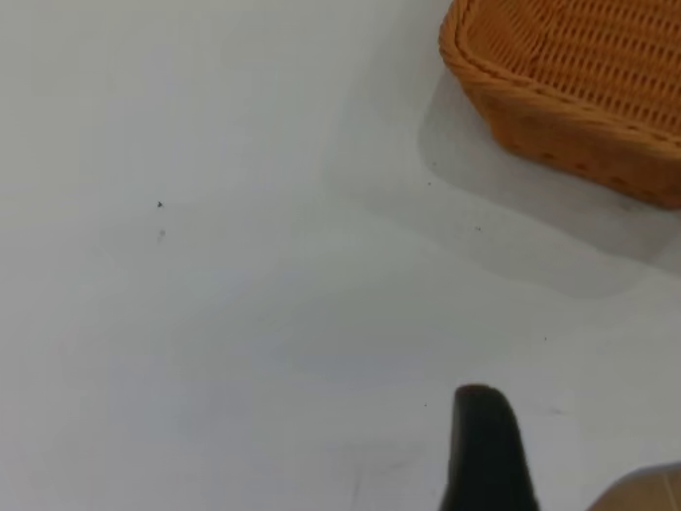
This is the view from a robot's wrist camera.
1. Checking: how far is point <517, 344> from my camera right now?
It's about 44.8 centimetres away.
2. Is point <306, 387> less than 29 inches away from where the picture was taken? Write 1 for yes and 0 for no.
1
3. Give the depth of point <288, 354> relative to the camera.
It's about 45.5 centimetres away.
